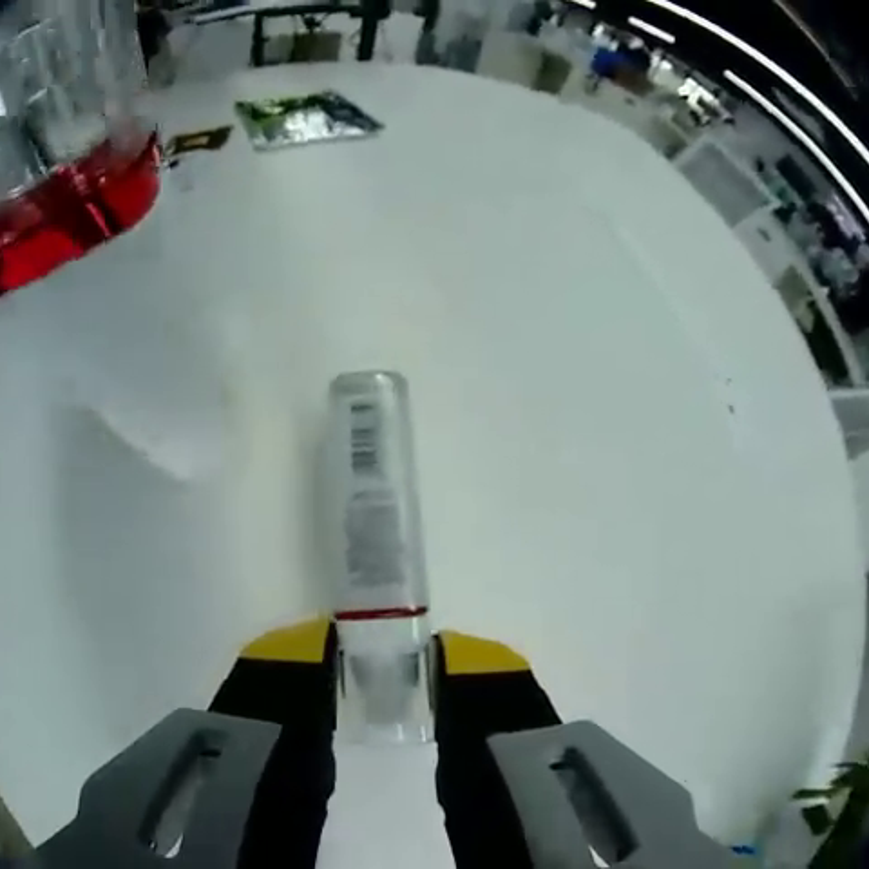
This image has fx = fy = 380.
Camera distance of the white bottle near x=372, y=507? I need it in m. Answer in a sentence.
The camera is separated from the white bottle near x=372, y=507 by 0.110 m.
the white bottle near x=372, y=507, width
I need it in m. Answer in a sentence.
The physical width of the white bottle near x=372, y=507 comes out to 0.027 m.
